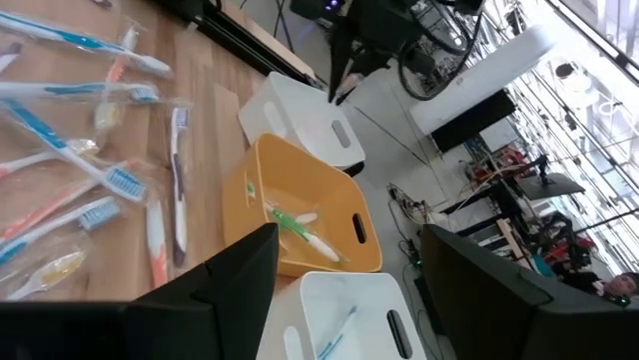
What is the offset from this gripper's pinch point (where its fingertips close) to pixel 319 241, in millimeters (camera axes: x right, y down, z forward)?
(-10, 59, 312)

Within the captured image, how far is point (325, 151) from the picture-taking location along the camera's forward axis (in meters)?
0.573

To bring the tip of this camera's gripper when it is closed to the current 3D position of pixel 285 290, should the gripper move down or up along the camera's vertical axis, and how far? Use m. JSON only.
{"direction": "down", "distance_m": 0.079}

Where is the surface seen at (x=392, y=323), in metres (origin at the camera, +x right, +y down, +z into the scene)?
(0.092, 0.178, 0.406)

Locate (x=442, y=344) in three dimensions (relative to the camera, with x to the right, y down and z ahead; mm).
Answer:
(1004, 1326, 2627)

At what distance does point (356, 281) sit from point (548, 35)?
4.920 meters

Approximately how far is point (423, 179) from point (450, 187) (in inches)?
20.48

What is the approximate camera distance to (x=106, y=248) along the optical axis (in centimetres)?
24.8

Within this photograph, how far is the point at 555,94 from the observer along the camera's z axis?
4171 millimetres

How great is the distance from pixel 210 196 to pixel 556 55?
17.226ft

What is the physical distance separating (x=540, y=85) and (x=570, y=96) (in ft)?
1.246

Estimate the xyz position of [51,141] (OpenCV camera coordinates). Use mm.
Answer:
(-200, -30, 239)

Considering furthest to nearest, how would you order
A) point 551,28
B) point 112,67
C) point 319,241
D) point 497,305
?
point 551,28 > point 319,241 > point 112,67 > point 497,305

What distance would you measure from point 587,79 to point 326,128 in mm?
4848

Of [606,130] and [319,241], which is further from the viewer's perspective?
[606,130]

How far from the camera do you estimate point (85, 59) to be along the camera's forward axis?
1.050ft

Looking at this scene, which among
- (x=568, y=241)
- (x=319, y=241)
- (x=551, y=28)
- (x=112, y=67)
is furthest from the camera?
(x=551, y=28)

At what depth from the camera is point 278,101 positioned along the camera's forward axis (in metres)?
0.432

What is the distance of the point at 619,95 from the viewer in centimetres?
374.9

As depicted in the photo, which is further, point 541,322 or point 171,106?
point 171,106

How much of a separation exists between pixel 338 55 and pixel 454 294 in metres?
0.334

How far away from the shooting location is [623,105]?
12.180ft

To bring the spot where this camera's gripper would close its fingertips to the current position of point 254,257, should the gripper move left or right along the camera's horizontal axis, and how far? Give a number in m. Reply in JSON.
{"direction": "left", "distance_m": 0.027}

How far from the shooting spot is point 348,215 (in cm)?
47.3

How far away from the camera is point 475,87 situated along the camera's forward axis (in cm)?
452.1

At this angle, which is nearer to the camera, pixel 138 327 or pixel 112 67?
pixel 138 327

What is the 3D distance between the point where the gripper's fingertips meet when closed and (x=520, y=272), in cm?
5.1
